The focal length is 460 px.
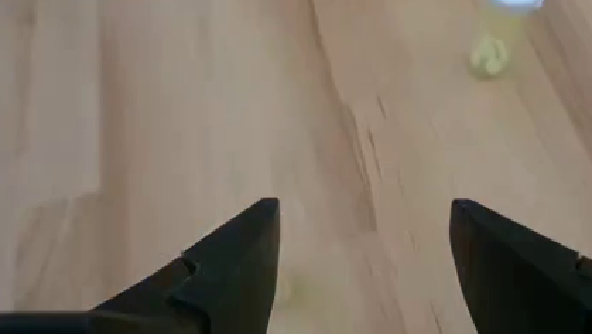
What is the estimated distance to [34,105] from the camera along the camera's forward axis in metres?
0.291

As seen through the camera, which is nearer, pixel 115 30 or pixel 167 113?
pixel 167 113

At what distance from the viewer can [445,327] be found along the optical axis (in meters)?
0.203

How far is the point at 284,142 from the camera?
0.821 ft

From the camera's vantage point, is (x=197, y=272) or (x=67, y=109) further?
(x=67, y=109)

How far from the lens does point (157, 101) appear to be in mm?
276

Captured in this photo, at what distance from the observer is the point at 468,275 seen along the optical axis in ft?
0.310

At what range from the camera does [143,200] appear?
0.252 meters

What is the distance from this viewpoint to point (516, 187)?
0.218m

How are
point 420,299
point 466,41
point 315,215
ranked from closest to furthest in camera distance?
point 420,299 → point 315,215 → point 466,41

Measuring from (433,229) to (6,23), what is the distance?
1.032ft

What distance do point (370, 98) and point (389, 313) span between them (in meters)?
0.113

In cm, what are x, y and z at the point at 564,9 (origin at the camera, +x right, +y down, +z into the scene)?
(15.8, -9.2, 25.0)

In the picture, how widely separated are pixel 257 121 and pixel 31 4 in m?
0.199

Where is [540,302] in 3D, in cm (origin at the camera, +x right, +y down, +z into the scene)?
(3.8, 2.1, 6.9)

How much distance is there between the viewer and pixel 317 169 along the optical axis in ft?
0.792

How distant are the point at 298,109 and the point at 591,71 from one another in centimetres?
16.2

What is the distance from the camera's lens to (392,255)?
0.218 metres

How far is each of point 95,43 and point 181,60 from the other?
64mm

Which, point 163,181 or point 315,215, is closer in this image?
point 315,215

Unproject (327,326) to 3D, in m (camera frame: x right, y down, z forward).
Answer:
(0.015, 0.072, 0.212)

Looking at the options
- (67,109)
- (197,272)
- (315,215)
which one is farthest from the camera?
(67,109)

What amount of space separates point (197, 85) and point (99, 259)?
0.109m
